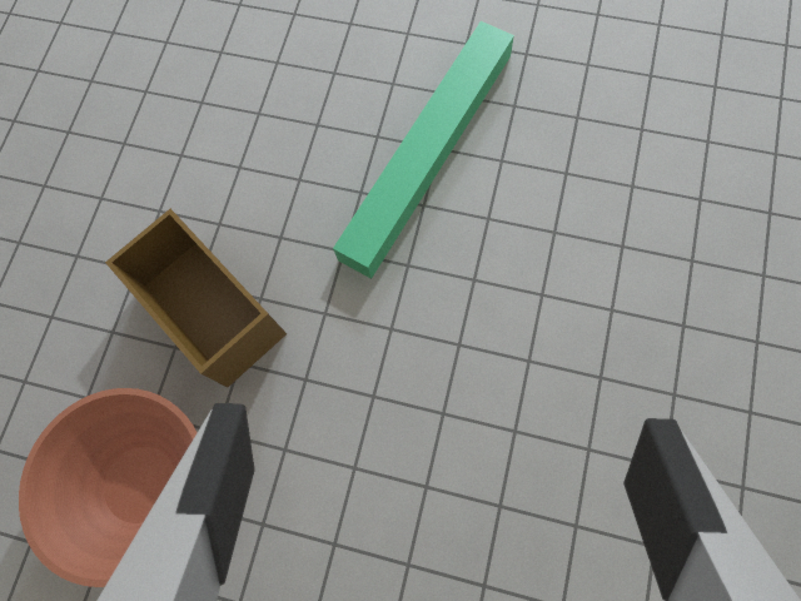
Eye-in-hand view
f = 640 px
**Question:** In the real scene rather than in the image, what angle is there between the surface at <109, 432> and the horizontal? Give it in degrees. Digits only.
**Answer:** 50

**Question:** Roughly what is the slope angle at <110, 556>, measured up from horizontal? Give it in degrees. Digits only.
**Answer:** 52

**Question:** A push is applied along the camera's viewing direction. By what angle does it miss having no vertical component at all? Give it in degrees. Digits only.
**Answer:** 73

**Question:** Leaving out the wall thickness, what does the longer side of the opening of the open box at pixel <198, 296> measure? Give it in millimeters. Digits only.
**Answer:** 67

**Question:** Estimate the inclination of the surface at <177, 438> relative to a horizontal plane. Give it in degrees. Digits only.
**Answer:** 51

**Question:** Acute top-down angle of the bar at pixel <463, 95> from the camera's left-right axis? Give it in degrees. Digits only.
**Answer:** 60

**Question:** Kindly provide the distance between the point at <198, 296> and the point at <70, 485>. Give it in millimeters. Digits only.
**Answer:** 103

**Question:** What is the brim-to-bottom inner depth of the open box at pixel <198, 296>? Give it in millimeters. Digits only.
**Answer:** 35

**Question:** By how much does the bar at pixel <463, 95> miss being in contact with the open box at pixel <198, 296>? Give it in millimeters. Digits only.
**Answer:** 44

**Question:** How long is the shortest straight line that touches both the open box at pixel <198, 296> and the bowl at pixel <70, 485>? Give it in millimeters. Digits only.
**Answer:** 17

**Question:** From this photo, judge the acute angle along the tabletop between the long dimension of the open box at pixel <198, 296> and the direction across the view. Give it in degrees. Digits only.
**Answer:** 46

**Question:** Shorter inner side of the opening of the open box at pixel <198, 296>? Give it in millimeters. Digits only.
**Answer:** 34

